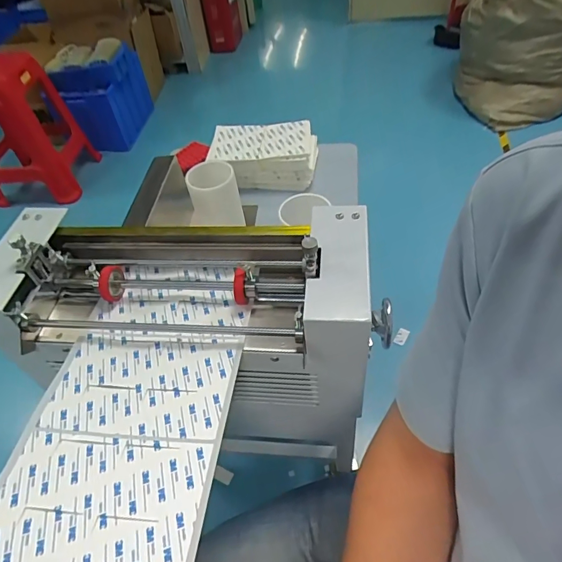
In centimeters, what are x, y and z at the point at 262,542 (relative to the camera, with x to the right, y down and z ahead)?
(-2.5, 34.9, 56.7)

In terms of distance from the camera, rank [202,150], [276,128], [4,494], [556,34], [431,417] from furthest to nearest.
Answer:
[556,34]
[202,150]
[276,128]
[4,494]
[431,417]

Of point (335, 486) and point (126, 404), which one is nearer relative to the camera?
point (126, 404)

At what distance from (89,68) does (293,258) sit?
1.607 metres

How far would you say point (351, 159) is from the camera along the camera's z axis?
3.666 ft

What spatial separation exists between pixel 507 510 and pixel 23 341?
22.20 inches

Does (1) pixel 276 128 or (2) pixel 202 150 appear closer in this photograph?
(1) pixel 276 128

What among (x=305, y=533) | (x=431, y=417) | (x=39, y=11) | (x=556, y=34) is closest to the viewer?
(x=431, y=417)

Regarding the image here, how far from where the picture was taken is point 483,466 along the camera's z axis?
0.955 ft

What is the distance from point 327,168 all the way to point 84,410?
82.5 cm

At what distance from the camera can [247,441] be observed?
3.324 feet

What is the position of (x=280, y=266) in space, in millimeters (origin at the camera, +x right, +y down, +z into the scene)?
(0, -19, 580)

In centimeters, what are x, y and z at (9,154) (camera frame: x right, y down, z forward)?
(-129.2, -60.3, 202.2)

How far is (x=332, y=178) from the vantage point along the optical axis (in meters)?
1.107

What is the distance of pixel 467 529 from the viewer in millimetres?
329

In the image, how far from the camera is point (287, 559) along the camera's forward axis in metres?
0.538

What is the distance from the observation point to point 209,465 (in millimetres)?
411

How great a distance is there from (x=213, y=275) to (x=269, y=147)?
474 mm

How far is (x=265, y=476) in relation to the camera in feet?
3.730

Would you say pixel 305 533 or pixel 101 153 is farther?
pixel 101 153

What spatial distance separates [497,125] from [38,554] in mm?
2380

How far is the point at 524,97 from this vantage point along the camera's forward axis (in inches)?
79.47

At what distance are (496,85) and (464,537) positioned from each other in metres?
2.238
